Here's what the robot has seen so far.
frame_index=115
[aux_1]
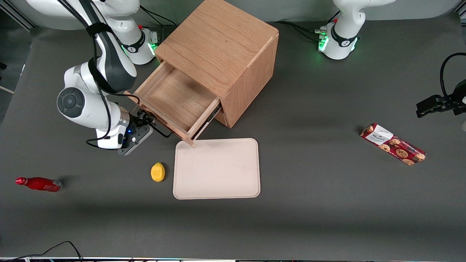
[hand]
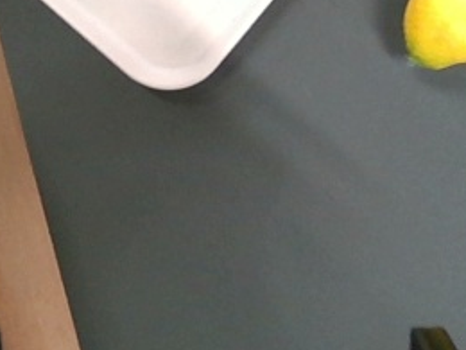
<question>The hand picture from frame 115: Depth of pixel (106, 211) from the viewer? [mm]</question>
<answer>408 mm</answer>
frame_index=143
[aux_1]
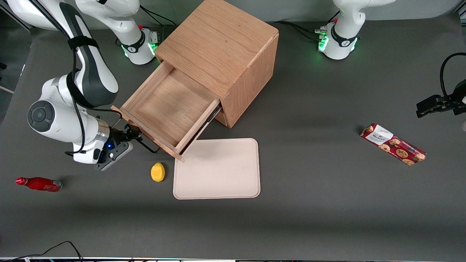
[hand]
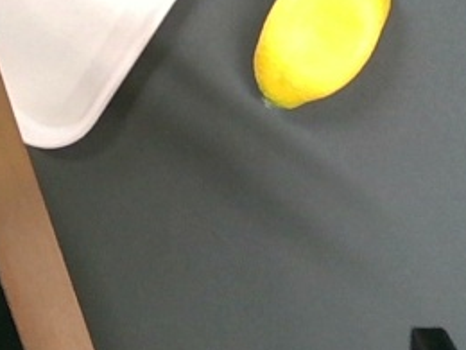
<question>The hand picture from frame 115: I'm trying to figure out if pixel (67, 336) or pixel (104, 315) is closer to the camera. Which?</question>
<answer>pixel (67, 336)</answer>
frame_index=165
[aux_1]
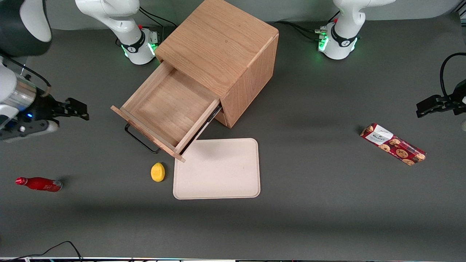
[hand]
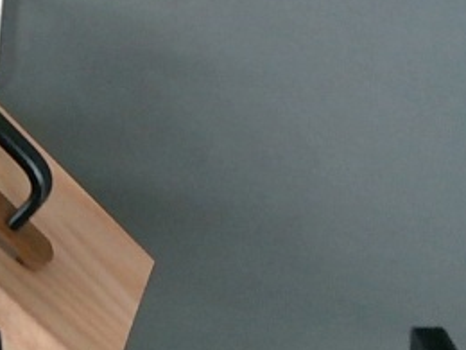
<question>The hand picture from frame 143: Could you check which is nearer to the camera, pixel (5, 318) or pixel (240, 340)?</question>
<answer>pixel (5, 318)</answer>
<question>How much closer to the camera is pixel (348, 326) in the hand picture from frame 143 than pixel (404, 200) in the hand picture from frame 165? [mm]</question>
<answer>186 mm</answer>
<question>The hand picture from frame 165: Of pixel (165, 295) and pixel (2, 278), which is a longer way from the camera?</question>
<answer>pixel (165, 295)</answer>
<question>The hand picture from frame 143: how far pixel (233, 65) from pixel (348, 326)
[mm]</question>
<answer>163 mm</answer>
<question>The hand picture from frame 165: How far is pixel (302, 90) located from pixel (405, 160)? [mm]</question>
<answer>107 mm</answer>
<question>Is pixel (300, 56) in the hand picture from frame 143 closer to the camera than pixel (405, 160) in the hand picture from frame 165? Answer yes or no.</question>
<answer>yes</answer>
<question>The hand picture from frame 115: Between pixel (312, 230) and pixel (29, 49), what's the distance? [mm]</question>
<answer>189 mm</answer>
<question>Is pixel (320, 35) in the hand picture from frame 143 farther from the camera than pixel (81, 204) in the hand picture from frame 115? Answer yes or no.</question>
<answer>no</answer>
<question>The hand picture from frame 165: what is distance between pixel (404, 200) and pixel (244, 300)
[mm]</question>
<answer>164 mm</answer>
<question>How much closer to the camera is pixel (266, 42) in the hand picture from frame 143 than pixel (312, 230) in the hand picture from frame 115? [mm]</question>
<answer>53 mm</answer>
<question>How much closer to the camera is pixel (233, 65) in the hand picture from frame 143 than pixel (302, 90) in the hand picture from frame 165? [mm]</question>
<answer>187 mm</answer>
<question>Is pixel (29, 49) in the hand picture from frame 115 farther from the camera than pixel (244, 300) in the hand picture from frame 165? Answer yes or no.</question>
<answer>no</answer>
